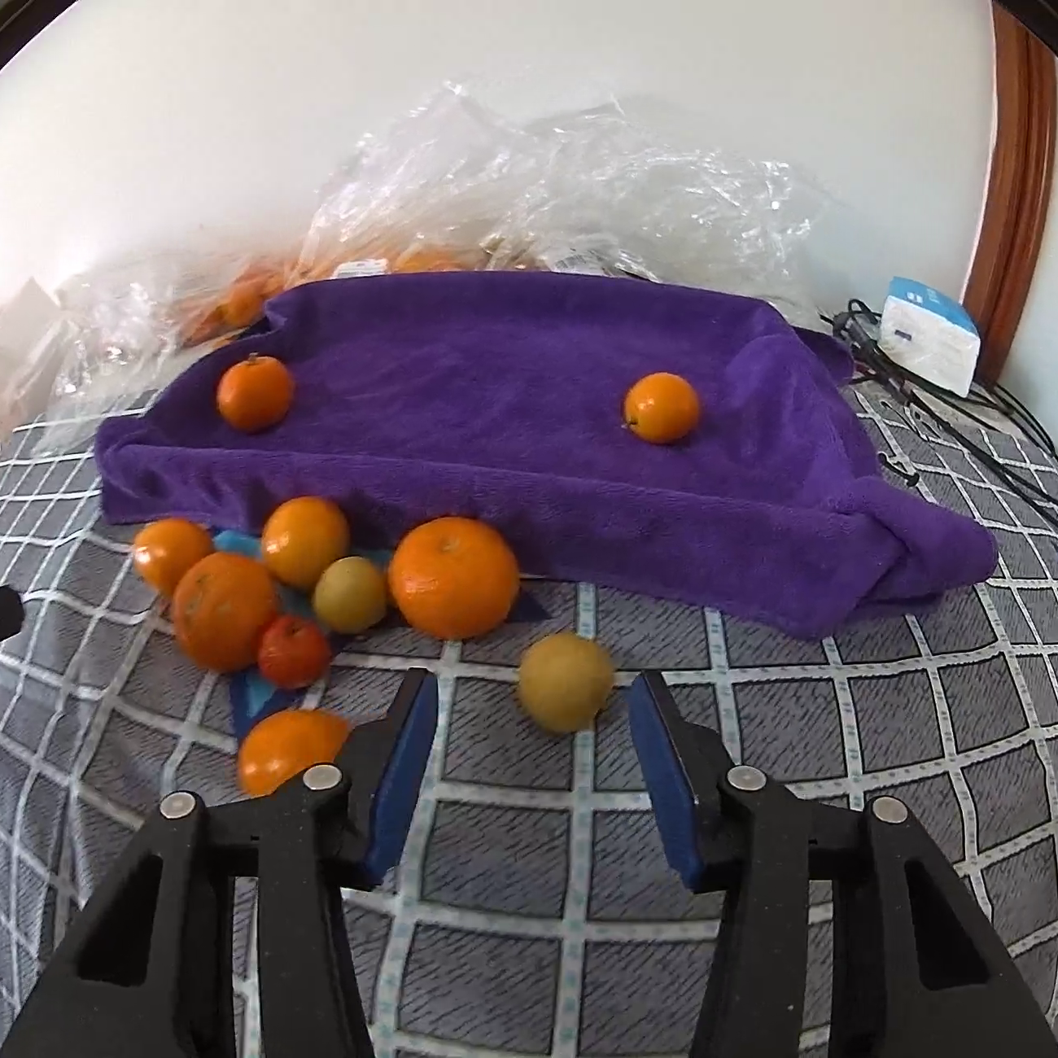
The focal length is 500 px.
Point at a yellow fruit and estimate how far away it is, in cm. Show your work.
Location: (566, 682)
Edge pixels: (547, 732), (580, 634)
Span in the image = sqrt((580 - 547)^2 + (732 - 634)^2) = 103 px
True span ≈ 2.8 cm
Depth = focal length * true span / span in the image = 500 * 2.8 / 103 = 13.6 cm
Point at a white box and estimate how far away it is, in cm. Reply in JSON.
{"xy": [932, 334], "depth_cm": 26.9}
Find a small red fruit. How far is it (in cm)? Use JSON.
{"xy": [293, 652], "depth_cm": 13.6}
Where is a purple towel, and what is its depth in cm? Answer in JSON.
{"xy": [525, 424], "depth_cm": 22.5}
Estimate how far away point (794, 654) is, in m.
0.148
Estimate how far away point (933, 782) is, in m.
0.111
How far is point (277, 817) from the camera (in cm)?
6.2
